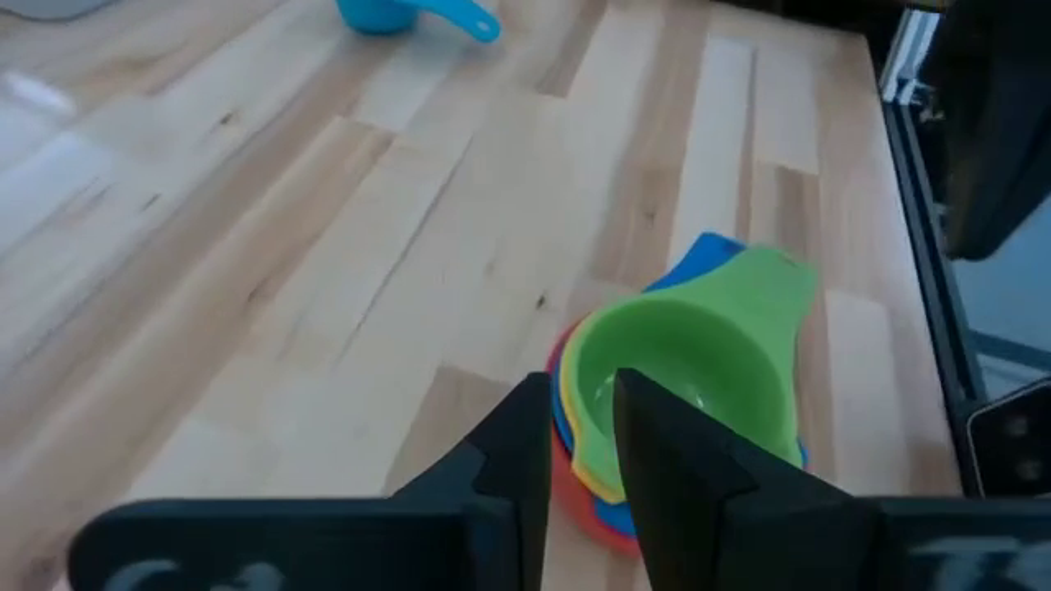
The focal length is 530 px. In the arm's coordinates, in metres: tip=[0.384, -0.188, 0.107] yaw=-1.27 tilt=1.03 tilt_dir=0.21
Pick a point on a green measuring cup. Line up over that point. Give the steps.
Green measuring cup: at (702, 334)
Going straight down, the gripper lands at: (518, 540)
Gap right in the image ≈ 0.060 m
Gap up in the image ≈ 0.057 m
Image right, in the arm's axes = (cos(yaw), sin(yaw)) = (cos(-1.27), sin(-1.27)) = (0.296, -0.955)
Image up, in the arm's axes = (-sin(yaw), cos(yaw)) = (0.955, 0.296)
Move = gap right · image right + gap up · image up = 0.060 · (0.296, -0.955) + 0.057 · (0.955, 0.296) = (0.072, -0.040) m
New position = tip + move = (0.384, -0.188) + (0.072, -0.040) = (0.456, -0.228) m
Distance to move = √(0.072² + (-0.040)²) = 0.082 m
Lined up already (within 0.02 m)? 0.082 ≥ 0.02, so no
